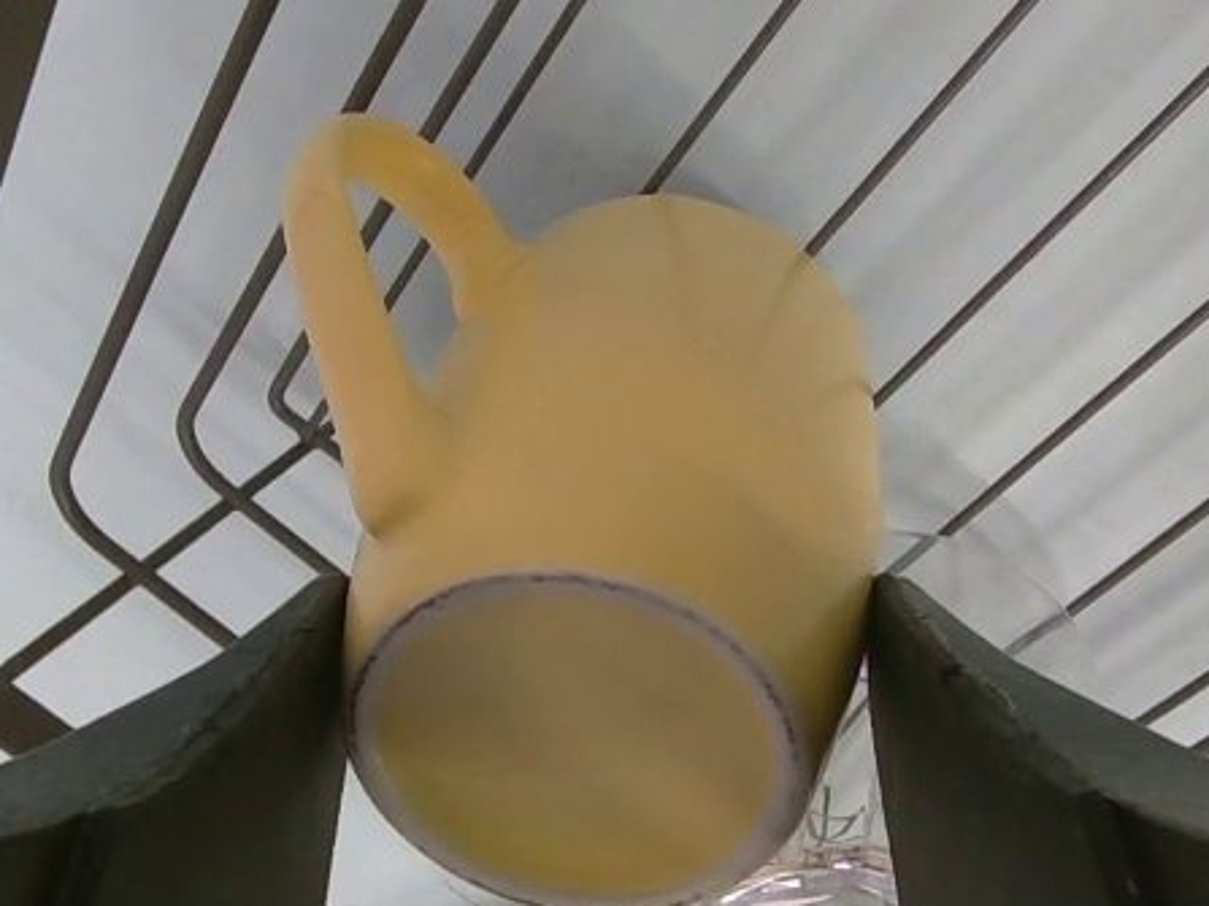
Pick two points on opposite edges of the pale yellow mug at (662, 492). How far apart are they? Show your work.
True size ≈ 7.2 cm
Edge pixels: (363, 530), (878, 465)
Size in pixels = √((878 − 363)² + (530 − 465)²) = 519 px
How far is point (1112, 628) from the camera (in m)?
0.24
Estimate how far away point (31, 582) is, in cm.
32.4
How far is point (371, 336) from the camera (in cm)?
13.7
